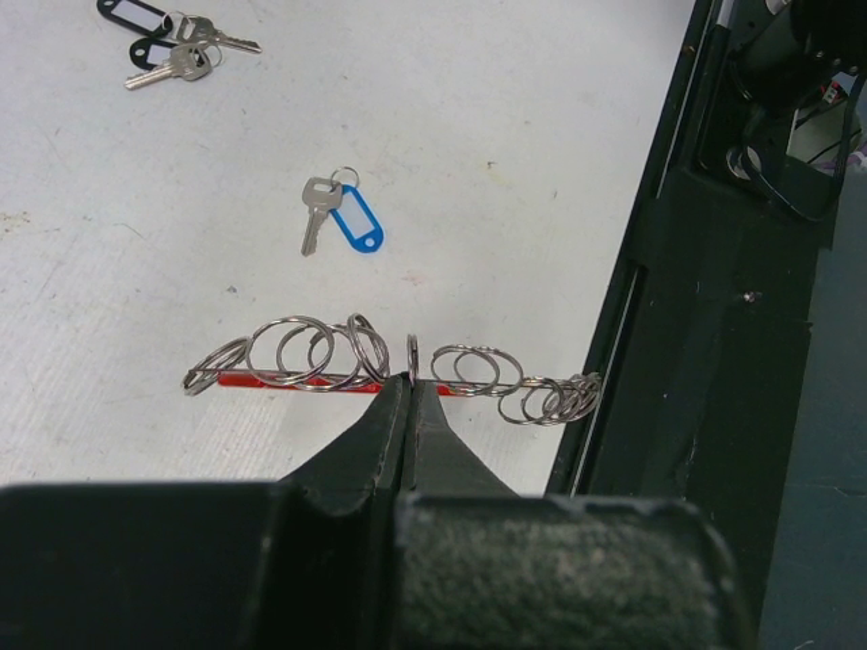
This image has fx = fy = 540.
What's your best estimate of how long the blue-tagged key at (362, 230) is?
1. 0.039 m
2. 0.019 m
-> 1.
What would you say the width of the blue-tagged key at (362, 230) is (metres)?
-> 0.022 m.
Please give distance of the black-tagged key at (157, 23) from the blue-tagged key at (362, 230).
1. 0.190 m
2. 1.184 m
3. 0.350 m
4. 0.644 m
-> 1.
